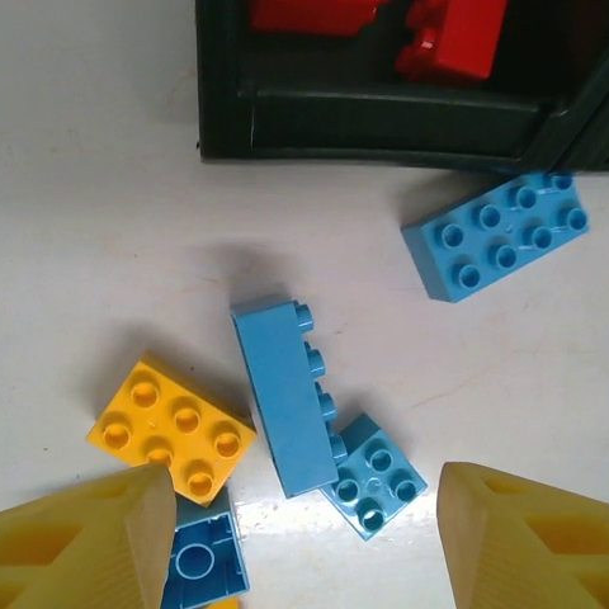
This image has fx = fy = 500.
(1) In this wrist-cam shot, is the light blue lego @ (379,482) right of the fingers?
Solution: Yes.
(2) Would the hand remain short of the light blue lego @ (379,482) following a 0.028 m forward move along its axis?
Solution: Yes.
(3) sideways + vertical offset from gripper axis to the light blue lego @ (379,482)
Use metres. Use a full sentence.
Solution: The in-plane displacement from the gripper axis to the light blue lego @ (379,482) amounts to 0.028 m to the right and 0.067 m down.
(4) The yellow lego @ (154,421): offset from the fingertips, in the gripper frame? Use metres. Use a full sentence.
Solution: The TCP reaches the yellow lego @ (154,421) after a tool-frame translation of 0.049 m to the left, 0.034 m down and 0.061 m forward.
